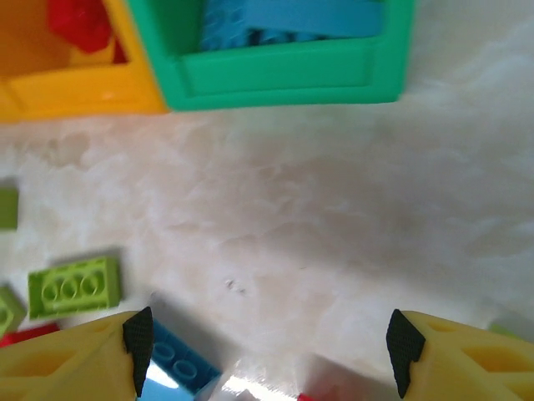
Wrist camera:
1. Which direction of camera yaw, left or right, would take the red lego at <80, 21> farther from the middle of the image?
Right.
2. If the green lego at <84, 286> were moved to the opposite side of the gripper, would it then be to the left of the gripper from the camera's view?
No.
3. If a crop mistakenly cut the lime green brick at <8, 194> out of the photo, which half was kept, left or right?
Right.
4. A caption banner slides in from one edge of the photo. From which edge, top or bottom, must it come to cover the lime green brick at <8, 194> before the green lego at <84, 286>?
Top.
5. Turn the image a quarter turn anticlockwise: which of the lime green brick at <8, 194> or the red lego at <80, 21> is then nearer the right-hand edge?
The lime green brick.
